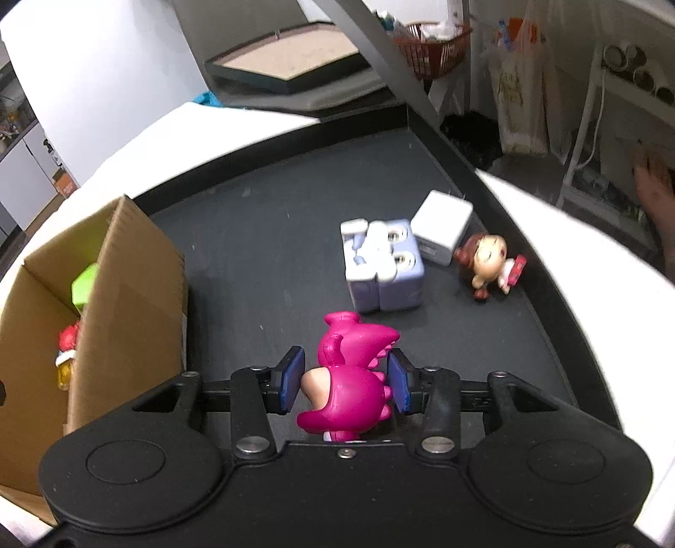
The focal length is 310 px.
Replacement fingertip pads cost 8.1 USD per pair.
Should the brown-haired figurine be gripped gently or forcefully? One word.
Gently
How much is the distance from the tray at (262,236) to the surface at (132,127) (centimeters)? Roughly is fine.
The real-world distance between the tray at (262,236) and the surface at (132,127) is approximately 155cm.
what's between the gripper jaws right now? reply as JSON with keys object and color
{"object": "toy figure", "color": "magenta"}
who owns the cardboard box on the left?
The photo doesn't show who owns it.
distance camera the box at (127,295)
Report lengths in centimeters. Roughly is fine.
From where the picture was taken, the box at (127,295) is about 15cm away.
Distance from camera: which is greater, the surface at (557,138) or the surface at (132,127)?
Comparing how far the surface at (557,138) and the surface at (132,127) are from the camera, the farther is the surface at (132,127).
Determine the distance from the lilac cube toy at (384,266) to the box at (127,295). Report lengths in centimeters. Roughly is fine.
A string stretched from the lilac cube toy at (384,266) to the box at (127,295) would measure 15cm.
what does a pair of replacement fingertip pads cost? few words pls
8.1 USD per pair
